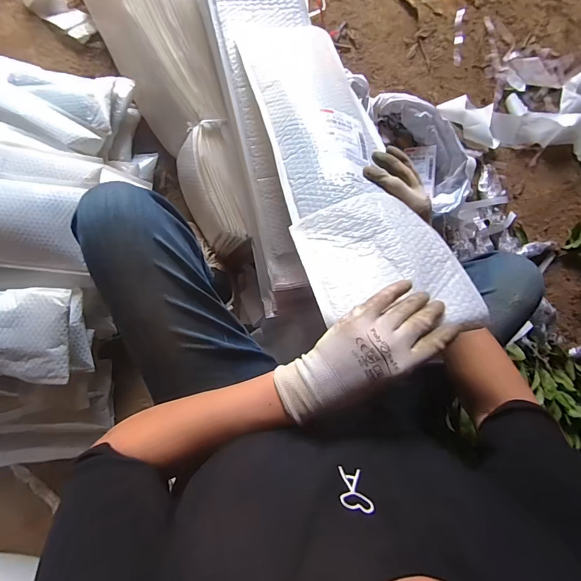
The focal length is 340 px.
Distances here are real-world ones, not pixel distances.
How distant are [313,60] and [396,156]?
26.2 cm

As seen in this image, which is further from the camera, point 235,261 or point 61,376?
point 235,261

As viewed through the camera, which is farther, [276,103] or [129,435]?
[276,103]

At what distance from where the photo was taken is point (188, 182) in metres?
0.80

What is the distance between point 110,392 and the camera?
0.81 m

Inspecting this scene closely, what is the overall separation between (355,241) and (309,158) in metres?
0.14

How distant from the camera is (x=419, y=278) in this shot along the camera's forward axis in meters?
0.36

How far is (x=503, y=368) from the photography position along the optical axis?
1.382 feet

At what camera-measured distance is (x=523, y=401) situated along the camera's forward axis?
402 millimetres

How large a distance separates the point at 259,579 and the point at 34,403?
0.65 metres

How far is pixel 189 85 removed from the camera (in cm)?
71.5

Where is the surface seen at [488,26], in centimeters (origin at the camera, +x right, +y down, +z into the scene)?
(59.0, -78.5, 100.6)

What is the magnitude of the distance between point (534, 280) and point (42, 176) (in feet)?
2.79

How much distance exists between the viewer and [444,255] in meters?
0.39

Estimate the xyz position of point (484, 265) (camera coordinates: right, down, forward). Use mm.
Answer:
(322, -41, 562)

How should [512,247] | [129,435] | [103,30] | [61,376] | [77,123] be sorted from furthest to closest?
[512,247] → [103,30] → [77,123] → [61,376] → [129,435]

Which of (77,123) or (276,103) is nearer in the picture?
(276,103)

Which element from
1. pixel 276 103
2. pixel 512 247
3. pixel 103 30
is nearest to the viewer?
pixel 276 103

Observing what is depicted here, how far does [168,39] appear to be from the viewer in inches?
27.78

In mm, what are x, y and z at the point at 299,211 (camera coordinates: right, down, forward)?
(11, -98, 421)

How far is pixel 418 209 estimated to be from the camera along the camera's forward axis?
0.44 meters

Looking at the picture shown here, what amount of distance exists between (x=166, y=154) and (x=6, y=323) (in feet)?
1.68

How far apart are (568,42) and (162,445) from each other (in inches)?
59.20
